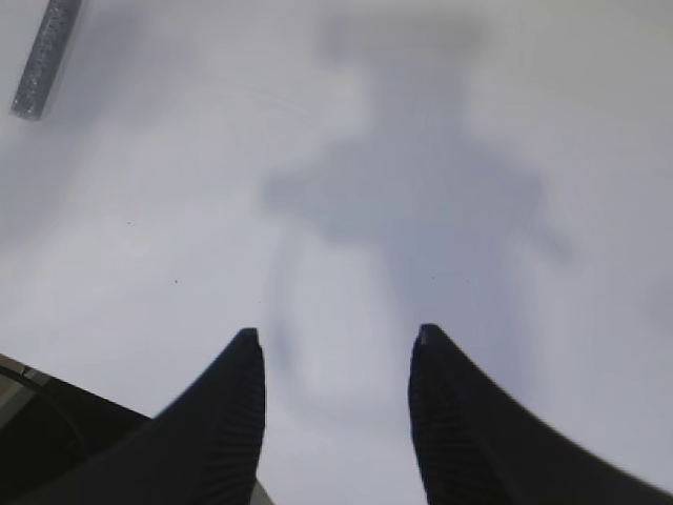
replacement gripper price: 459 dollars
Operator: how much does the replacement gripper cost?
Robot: the replacement gripper costs 459 dollars.
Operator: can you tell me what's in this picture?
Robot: two dark gripper fingers are over a shiny white surface with blurry shadows or reflections on it, and a thin grey rod is near one corner.
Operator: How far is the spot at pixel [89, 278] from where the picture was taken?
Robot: 12.7in.
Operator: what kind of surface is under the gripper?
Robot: a smooth white tabletop
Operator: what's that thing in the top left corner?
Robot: a thin grey rod
